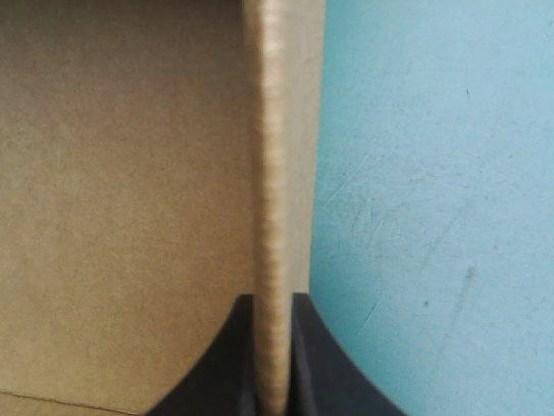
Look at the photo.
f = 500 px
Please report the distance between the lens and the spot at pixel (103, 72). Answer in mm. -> approximately 174 mm
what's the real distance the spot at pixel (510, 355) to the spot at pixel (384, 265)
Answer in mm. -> approximately 102 mm
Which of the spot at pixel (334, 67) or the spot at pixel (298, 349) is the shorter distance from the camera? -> the spot at pixel (298, 349)
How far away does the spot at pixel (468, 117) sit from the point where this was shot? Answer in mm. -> approximately 399 mm
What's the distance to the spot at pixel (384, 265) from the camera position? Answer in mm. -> approximately 382 mm
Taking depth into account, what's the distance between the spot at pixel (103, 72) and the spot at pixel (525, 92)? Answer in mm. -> approximately 339 mm
